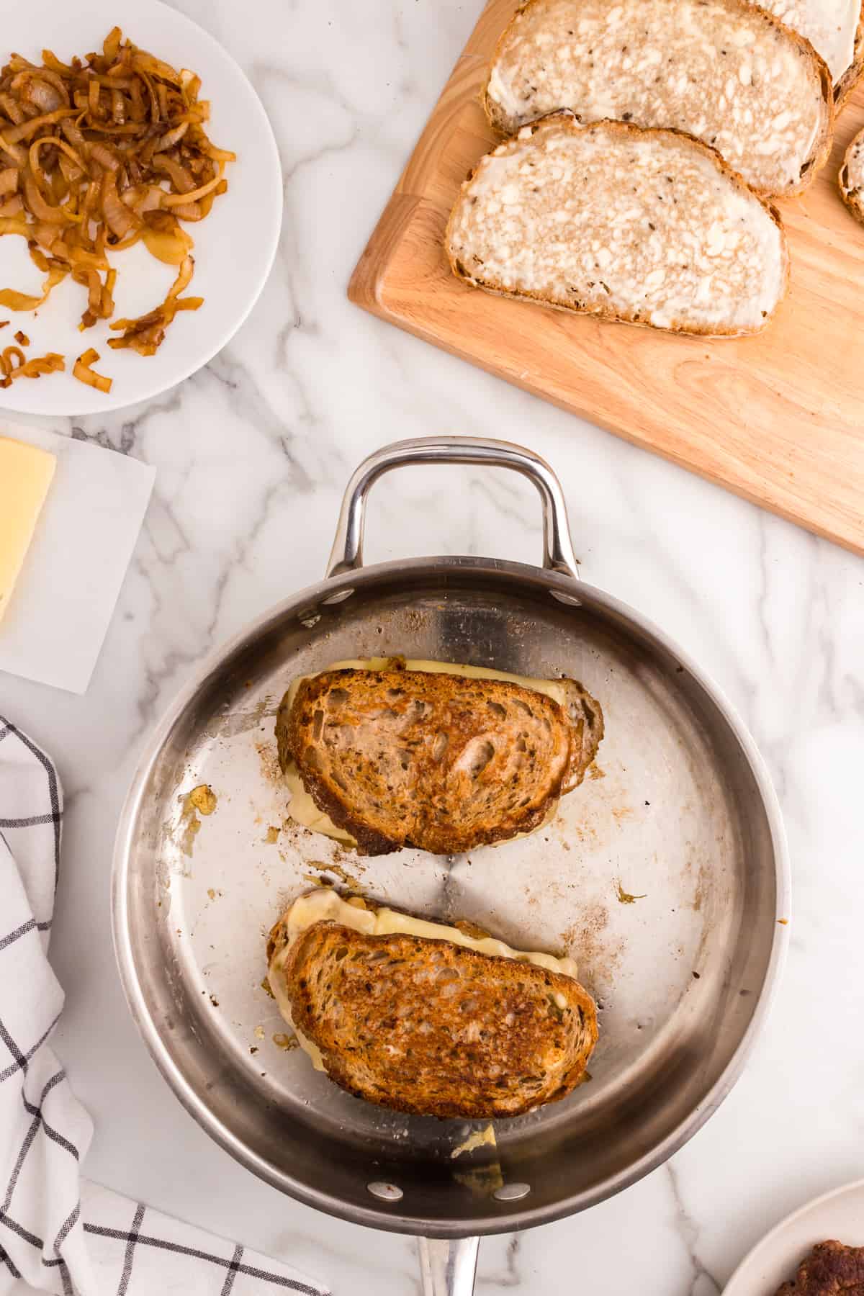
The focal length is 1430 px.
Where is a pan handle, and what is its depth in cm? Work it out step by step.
Pixel: (453, 455)
Endpoints: (345, 494), (562, 492)
Size in pixels = √((562 − 345)² + (494 − 492)²) = 217 px
Physical size ≈ 10.2 cm
Depth = focal length × physical size ÷ size in pixels = 1430 × 10.2 ÷ 217 = 67.2 cm
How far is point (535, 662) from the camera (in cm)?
73.6
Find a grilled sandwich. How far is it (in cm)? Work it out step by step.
Pixel: (432, 752)
Endpoints: (279, 754), (595, 749)
Size in pixels = √((595 − 279)² + (754 − 749)²) = 316 px
Physical size ≈ 15.1 cm
Depth = focal length × physical size ÷ size in pixels = 1430 × 15.1 ÷ 316 = 68.3 cm
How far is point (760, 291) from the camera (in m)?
0.717
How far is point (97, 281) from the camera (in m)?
0.733
